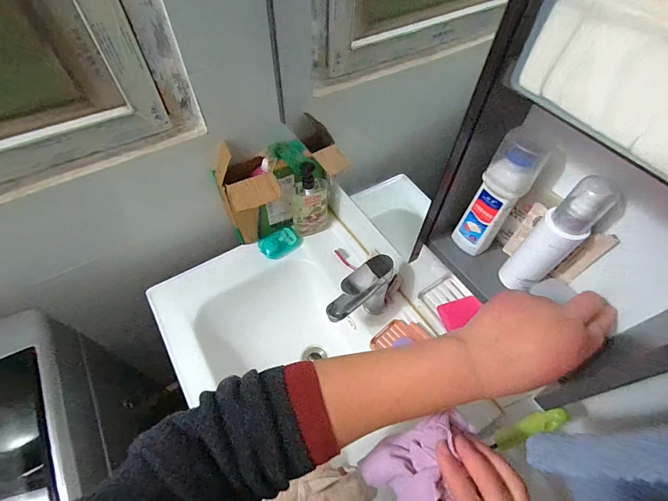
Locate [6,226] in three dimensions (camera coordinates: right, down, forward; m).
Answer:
(-0.560, -0.041, 0.576)

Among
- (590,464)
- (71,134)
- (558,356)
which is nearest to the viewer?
(590,464)

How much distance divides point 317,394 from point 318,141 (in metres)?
0.591

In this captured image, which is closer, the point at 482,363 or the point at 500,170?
the point at 482,363

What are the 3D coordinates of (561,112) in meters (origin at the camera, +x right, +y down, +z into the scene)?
(0.139, -0.084, 0.206)

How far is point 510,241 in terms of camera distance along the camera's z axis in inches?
15.46

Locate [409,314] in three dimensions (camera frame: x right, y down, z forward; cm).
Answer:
(15.7, 13.3, 70.4)

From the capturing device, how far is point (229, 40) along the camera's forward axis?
1.876ft

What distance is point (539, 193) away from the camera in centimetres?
34.1

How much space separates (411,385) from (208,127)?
0.577 metres

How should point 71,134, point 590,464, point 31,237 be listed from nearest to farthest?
point 590,464 → point 71,134 → point 31,237

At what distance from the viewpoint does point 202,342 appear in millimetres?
714

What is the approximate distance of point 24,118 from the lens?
20.43 inches

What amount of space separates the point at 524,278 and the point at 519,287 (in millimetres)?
14

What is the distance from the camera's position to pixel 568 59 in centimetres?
18.9

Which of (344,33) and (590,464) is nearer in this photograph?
(590,464)

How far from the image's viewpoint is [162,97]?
57.2 centimetres

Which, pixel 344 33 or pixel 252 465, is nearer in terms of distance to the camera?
pixel 252 465

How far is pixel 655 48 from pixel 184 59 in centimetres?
57.4

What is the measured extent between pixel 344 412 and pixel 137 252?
70.3 centimetres

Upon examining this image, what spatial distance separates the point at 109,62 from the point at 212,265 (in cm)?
41.9

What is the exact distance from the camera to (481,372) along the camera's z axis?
0.268 metres

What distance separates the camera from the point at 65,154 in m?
0.550
